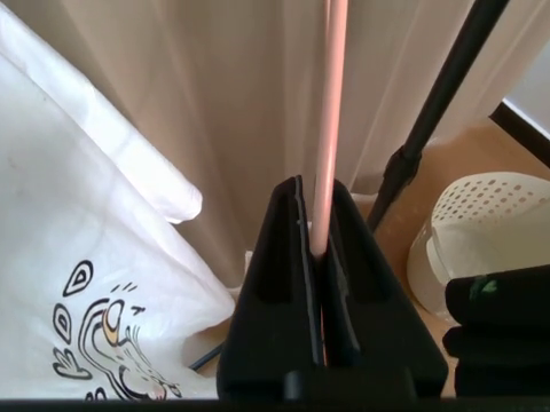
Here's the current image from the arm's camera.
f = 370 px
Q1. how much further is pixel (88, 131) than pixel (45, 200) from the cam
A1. 0.058 m

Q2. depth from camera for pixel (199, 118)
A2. 0.567 m

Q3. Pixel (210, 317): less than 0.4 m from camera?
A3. no

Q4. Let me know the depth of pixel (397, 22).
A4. 0.547 m

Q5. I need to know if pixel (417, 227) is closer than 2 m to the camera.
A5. yes

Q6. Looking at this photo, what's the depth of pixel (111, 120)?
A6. 0.337 m

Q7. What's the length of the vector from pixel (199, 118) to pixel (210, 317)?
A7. 0.395 m

